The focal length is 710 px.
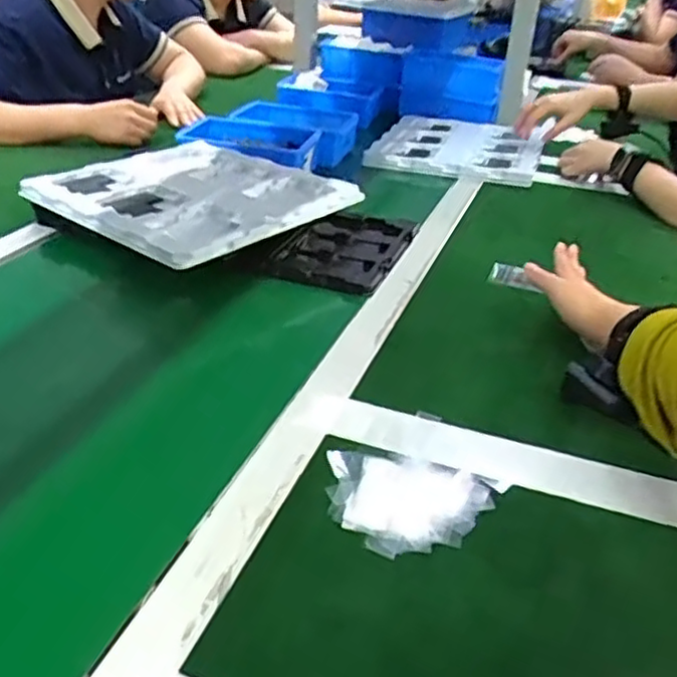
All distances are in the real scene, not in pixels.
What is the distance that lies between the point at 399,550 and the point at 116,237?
45.8cm

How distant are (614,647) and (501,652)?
0.062 m

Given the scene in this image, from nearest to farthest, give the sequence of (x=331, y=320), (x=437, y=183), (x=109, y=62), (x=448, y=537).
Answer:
(x=448, y=537) → (x=331, y=320) → (x=437, y=183) → (x=109, y=62)

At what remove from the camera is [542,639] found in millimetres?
394

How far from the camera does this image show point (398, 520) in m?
0.478

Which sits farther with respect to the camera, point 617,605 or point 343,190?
point 343,190

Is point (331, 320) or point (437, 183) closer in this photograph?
point (331, 320)

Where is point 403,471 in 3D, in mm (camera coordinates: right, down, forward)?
(48, 99, 523)

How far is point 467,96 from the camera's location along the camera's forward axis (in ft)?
4.534

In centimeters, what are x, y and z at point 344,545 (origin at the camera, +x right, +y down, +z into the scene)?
(0.4, 13.4, 45.7)

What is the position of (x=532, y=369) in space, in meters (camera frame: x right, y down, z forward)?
(0.179, 0.028, 0.649)

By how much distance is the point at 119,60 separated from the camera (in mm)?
1428

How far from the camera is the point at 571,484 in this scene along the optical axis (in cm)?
52.2

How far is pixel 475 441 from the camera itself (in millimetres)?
560

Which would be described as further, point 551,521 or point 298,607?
point 551,521

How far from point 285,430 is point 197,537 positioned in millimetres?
131

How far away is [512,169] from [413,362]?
1.988ft

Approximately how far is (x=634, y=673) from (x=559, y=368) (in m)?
0.306

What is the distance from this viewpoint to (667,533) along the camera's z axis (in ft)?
1.586

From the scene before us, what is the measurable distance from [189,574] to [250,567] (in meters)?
0.038

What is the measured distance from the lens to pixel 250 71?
1804 millimetres

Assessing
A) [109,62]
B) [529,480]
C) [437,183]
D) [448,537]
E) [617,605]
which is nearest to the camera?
[617,605]

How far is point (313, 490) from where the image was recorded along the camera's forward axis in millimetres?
495
